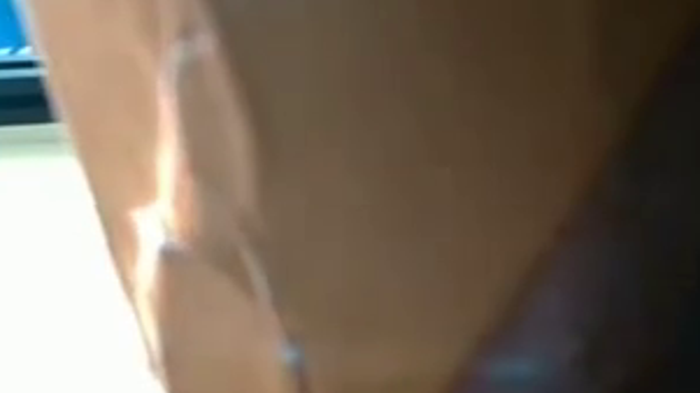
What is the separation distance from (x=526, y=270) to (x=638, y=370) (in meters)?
0.01

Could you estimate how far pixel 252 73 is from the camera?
0.174 feet

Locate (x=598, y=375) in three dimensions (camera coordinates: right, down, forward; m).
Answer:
(0.019, 0.014, 0.055)

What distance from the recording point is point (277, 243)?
2.22 inches

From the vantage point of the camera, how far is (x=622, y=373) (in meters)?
0.06

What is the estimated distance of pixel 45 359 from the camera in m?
0.21

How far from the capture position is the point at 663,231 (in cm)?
5.0

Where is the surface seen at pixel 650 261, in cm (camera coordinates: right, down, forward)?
(2.1, 0.5, 5.1)

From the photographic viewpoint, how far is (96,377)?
20.1cm

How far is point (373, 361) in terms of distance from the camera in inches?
2.26

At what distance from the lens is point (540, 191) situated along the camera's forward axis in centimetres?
5.2

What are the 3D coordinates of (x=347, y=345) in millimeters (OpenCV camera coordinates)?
(0, 11, 57)

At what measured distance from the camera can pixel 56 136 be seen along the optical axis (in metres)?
0.30
